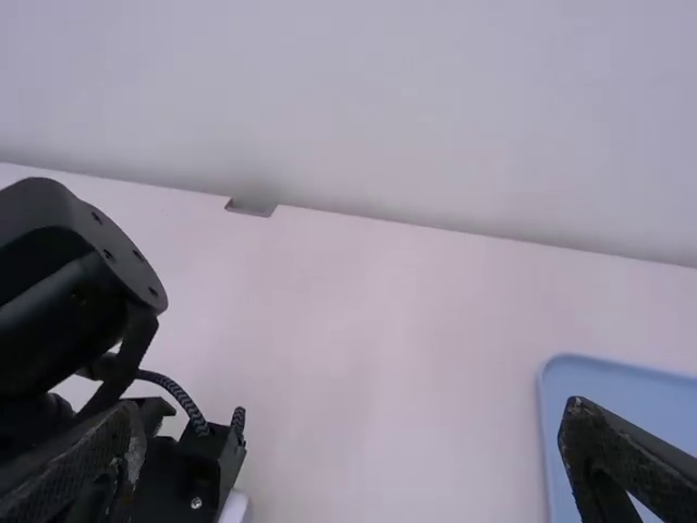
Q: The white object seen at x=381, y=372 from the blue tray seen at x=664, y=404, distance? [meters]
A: 0.244 meters.
